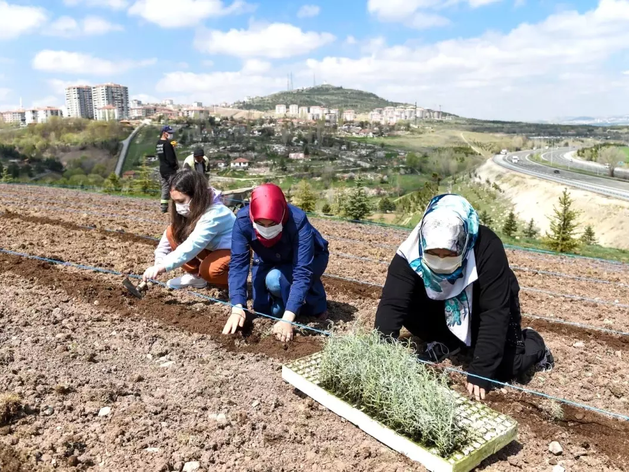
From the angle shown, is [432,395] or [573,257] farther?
[573,257]

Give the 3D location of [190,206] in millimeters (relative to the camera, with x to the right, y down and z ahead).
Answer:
(-1055, -254, 4045)

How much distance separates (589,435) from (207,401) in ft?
7.08

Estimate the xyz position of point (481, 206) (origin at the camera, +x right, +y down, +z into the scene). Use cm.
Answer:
(1481, -260, 4242)

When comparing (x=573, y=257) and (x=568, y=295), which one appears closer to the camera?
(x=568, y=295)

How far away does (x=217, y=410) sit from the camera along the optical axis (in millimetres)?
2759

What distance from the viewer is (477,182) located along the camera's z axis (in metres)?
55.6

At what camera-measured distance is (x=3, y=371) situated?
2.98m

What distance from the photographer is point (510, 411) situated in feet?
9.14

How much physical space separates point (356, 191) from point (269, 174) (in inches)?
1445

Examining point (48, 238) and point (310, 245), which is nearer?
point (310, 245)

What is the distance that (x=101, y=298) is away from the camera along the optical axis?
14.2ft

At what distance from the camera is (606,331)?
425 centimetres

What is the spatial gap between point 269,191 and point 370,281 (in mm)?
2630

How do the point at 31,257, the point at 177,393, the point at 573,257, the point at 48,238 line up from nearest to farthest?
1. the point at 177,393
2. the point at 31,257
3. the point at 48,238
4. the point at 573,257

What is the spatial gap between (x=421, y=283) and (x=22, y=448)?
2.30m

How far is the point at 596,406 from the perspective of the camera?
296 cm

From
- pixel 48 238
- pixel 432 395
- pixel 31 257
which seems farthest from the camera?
pixel 48 238

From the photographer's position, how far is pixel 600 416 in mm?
2808

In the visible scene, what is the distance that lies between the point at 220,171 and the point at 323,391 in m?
51.9

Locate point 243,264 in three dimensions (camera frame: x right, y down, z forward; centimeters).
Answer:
(-53, 21, 359)

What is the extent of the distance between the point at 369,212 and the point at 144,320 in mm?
19818

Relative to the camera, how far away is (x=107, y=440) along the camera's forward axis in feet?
7.93
